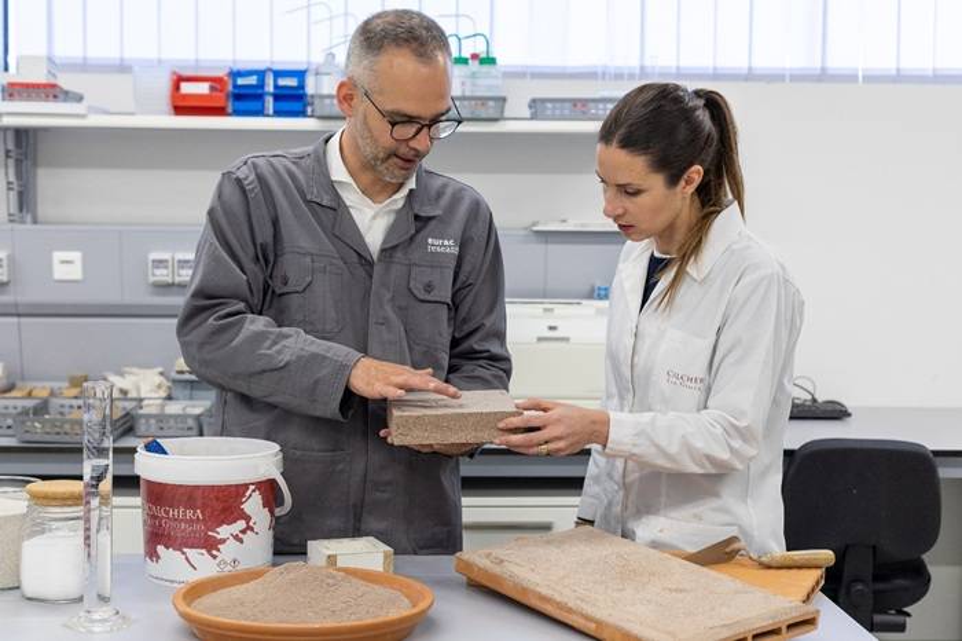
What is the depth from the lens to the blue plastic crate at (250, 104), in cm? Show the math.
Edges: (229, 104), (266, 105)
Actual size across the view ~ 10.4 cm
Size in pixels = sqrt((266 - 229)**2 + (105 - 104)**2) = 37 px
Focal length ~ 1100 px
Depth = focal length * actual size / size in pixels = 1100 * 10.4 / 37 = 309.2 cm
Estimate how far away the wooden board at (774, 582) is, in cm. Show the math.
Edges: (709, 566), (822, 584)
Actual size across the view ~ 15.2 cm
Size in pixels = sqrt((822 - 709)**2 + (584 - 566)**2) = 114 px
Depth = focal length * actual size / size in pixels = 1100 * 15.2 / 114 = 146.7 cm
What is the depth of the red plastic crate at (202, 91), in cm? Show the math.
Edges: (169, 93), (229, 93)
Actual size across the view ~ 17.2 cm
Size in pixels = 229 - 169 = 60 px
Depth = focal length * actual size / size in pixels = 1100 * 17.2 / 60 = 315.3 cm
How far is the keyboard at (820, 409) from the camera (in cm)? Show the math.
Edges: (790, 410), (850, 412)
Actual size across the view ~ 17.8 cm
Size in pixels = sqrt((850 - 790)**2 + (412 - 410)**2) = 60 px
Depth = focal length * actual size / size in pixels = 1100 * 17.8 / 60 = 326.3 cm
